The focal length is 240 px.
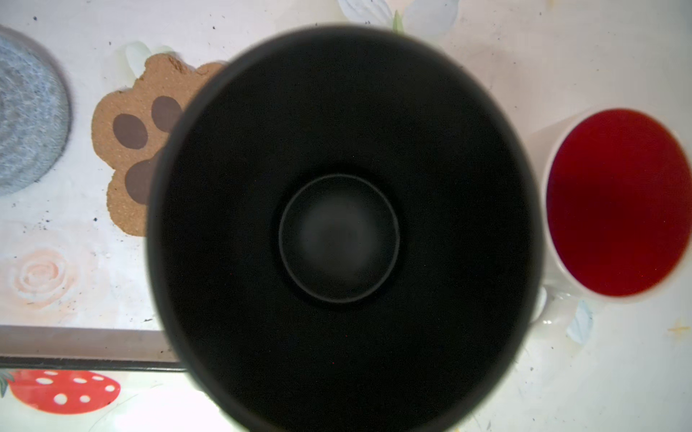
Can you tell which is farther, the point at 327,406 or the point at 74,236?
the point at 74,236

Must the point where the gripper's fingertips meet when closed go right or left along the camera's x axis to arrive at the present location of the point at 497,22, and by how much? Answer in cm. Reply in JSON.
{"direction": "right", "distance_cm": 13.5}

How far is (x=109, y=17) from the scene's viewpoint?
6.76 inches

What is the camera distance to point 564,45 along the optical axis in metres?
0.210

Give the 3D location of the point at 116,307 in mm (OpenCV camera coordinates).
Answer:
(-156, 52, 170)

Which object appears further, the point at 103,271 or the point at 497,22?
the point at 497,22

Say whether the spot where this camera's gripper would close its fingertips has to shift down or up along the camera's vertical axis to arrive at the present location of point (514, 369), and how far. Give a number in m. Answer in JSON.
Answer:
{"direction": "down", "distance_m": 0.060}

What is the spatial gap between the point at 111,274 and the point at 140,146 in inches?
3.39

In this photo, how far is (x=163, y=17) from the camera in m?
0.175

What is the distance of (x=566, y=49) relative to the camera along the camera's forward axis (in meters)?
0.211

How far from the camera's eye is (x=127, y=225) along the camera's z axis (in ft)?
0.544

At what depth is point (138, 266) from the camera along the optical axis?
0.172 meters

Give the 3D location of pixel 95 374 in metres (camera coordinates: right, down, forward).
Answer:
(-0.163, 0.091, 0.161)

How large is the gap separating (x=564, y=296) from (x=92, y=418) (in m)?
0.297

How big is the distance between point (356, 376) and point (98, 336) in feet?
0.645

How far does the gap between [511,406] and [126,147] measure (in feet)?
1.150

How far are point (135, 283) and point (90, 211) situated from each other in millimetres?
56

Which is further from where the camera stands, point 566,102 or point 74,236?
point 566,102

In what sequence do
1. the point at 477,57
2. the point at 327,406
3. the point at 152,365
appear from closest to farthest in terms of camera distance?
the point at 327,406 < the point at 152,365 < the point at 477,57

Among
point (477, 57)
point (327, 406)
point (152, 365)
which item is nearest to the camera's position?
point (327, 406)

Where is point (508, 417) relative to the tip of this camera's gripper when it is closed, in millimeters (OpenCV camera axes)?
(143, 97, 108)

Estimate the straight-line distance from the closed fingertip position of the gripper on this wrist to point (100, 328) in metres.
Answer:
0.182

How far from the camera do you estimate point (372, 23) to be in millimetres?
192

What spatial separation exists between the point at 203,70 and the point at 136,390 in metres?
0.215

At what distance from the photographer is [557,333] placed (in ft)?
0.681

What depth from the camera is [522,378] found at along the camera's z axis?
20.4cm

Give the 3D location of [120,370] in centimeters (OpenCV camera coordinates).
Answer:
(-14.0, 8.4, 15.4)
